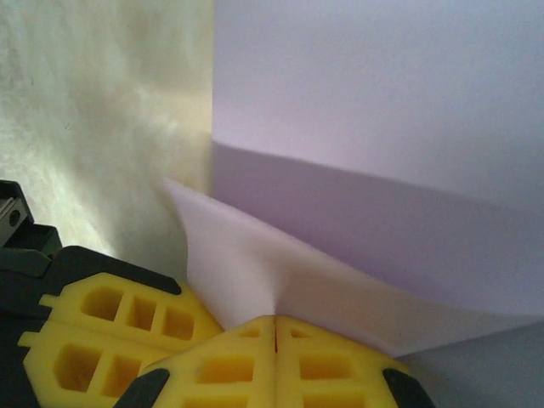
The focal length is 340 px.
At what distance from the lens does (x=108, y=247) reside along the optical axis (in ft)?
0.586

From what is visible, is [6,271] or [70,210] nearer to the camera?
[6,271]

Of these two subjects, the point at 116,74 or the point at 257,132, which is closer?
the point at 257,132

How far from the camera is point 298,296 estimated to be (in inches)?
3.42

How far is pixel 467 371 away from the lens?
6.6 centimetres

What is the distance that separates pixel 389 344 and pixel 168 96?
0.330 feet

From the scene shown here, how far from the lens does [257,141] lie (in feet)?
0.300

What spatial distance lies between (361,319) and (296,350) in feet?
0.055

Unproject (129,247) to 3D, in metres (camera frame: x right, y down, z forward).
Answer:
(-0.069, 0.019, 0.160)

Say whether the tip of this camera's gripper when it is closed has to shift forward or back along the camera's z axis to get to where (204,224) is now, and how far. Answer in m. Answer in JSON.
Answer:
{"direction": "forward", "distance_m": 0.019}

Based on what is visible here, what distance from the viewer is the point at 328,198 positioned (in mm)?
80

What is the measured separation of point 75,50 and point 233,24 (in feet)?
0.365

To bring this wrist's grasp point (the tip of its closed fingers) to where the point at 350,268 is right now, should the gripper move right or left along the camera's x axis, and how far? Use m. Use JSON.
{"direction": "right", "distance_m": 0.018}

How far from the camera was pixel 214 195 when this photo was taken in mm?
108

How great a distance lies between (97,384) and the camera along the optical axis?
0.083 meters

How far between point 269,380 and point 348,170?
1.80 inches

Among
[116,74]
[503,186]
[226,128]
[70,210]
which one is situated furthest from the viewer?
[70,210]

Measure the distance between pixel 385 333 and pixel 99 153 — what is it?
0.151 metres

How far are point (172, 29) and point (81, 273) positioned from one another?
0.266 ft

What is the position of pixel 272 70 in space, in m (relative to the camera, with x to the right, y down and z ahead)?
(0.000, -0.034, 0.083)

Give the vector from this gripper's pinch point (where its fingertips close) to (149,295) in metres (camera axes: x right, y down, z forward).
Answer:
(-0.040, -0.007, 0.014)

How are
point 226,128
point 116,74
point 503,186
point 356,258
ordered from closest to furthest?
1. point 503,186
2. point 356,258
3. point 226,128
4. point 116,74

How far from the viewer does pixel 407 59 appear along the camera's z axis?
62mm

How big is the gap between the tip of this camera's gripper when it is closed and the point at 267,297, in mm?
10

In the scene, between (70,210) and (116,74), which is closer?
(116,74)

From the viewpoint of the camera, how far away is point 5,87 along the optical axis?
0.837ft

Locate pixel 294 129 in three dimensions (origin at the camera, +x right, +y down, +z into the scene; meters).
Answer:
(0.005, -0.019, 0.082)
